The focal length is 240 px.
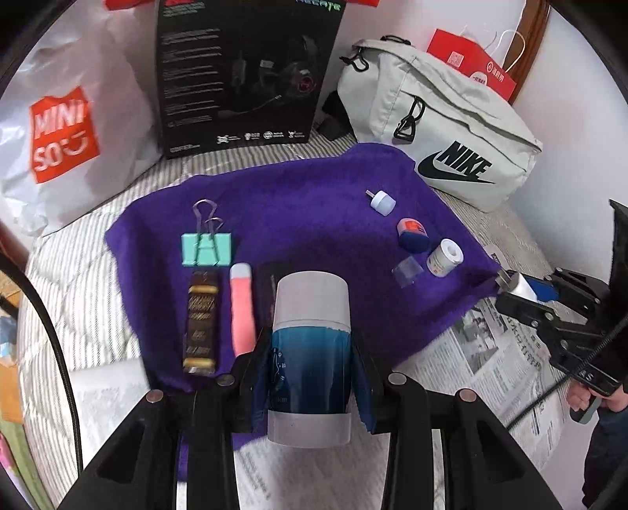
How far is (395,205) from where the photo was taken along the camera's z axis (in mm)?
255

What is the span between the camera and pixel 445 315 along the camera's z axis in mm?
205

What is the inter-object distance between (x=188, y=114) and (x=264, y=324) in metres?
0.259

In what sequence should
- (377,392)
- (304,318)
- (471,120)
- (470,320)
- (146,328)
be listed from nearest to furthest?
(377,392) < (304,318) < (146,328) < (470,320) < (471,120)

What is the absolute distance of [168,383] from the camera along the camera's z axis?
119 millimetres

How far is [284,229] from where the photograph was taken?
0.224 m

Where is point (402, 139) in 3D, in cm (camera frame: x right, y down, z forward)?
(12.1, -17.5, 26.5)

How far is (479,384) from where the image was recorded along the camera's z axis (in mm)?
180

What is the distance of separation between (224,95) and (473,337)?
39.5cm

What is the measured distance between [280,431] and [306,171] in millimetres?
235

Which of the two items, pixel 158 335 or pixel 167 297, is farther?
pixel 167 297

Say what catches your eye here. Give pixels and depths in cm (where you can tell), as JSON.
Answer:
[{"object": "purple towel", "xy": [306, 204], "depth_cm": 24.7}, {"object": "clear cap", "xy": [408, 270]}, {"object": "teal binder clip", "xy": [206, 249], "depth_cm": 18.4}, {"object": "grey Nike bag", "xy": [439, 130], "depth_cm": 25.1}, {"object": "black headset box", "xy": [243, 74], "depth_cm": 20.1}, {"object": "white tape roll", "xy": [445, 257], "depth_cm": 21.0}]

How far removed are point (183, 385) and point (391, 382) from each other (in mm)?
121

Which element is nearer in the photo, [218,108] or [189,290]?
[189,290]

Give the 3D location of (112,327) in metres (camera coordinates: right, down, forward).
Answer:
(-0.167, 0.046, 0.148)

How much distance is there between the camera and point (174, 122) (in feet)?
0.711

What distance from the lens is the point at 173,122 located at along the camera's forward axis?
8.49 inches

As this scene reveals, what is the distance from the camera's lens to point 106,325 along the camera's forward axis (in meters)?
0.147
